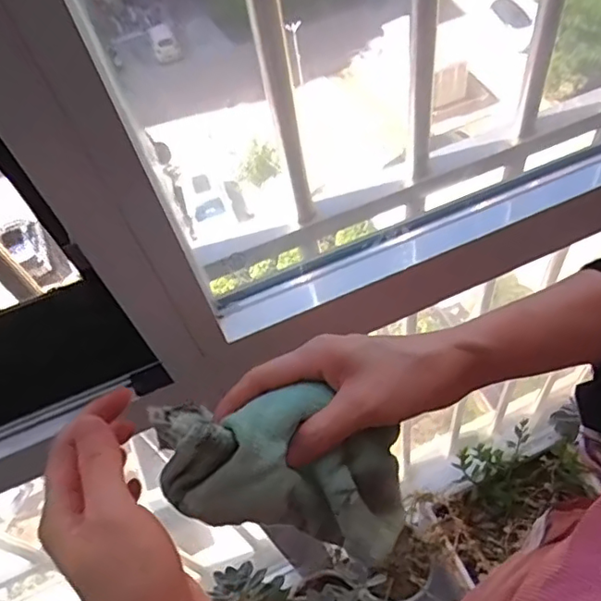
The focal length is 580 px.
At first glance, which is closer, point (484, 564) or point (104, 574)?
point (104, 574)

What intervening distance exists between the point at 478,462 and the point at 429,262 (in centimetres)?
69.6

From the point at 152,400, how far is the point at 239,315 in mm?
93

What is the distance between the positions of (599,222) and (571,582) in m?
0.355

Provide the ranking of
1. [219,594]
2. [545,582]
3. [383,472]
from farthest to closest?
1. [219,594]
2. [383,472]
3. [545,582]

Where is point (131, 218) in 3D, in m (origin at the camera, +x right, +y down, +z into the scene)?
(-0.089, -0.043, 0.326)

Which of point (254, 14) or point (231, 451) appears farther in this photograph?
point (254, 14)

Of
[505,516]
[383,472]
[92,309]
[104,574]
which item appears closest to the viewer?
[104,574]

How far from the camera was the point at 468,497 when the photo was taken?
41.88 inches

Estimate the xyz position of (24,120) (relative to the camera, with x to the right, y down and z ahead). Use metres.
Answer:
(-0.118, -0.077, 0.271)

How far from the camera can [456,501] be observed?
1.058m

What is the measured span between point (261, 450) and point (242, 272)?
0.777ft

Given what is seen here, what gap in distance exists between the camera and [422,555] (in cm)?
104.5

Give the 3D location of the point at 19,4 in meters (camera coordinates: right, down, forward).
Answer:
(-0.104, -0.110, 0.239)

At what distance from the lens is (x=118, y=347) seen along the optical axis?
0.448m

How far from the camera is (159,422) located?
361 mm

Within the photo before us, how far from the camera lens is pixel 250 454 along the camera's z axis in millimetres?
333

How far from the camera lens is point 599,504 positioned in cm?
34.9

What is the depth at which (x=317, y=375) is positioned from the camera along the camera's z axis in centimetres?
36.3

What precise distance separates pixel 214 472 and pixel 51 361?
18.2 cm

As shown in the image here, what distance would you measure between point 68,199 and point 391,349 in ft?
0.630

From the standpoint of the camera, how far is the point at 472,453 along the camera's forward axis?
1.040 meters

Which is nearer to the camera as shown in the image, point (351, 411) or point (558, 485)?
point (351, 411)
